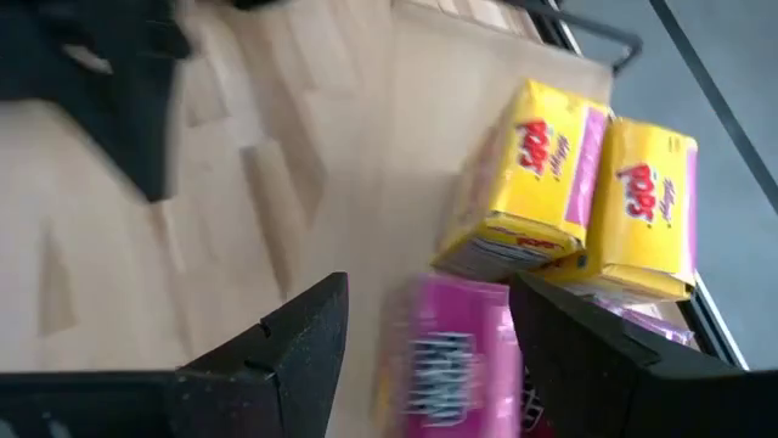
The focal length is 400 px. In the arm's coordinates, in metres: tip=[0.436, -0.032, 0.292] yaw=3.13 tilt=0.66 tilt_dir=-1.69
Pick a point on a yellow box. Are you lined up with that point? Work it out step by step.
Yellow box: at (525, 190)
Spot straight below the gripper: (391, 317)
Gap right in the image ≈ 0.046 m
Gap up in the image ≈ 0.045 m
Image right, in the arm's axes = (cos(yaw), sin(yaw)) = (cos(3.13), sin(3.13)) = (-1.000, 0.012)
Image up, in the arm's axes = (-sin(yaw), cos(yaw)) = (-0.012, -1.000)
Move = gap right · image right + gap up · image up = 0.046 · (-1.000, 0.012) + 0.045 · (-0.012, -1.000) = (-0.047, -0.044) m
Target = tip + move = (0.436, -0.032) + (-0.047, -0.044) = (0.389, -0.076) m
Length of the move = √((-0.047)² + (-0.044)²) = 0.064 m
Lined up (within 0.02 m)? 0.064 ≥ 0.02, so no
